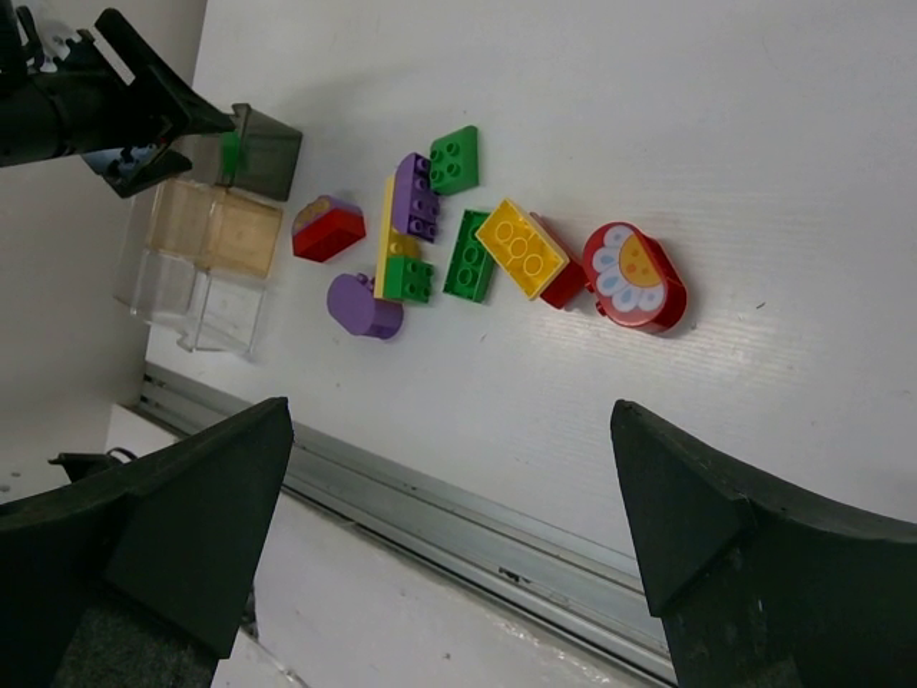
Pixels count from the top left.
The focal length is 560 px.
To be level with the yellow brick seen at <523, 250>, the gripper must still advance 18.0 centimeters.
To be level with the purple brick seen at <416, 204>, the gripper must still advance 26.6 centimeters.
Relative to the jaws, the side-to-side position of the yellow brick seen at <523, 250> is 3.6 centimeters right.
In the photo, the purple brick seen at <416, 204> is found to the left of the gripper.
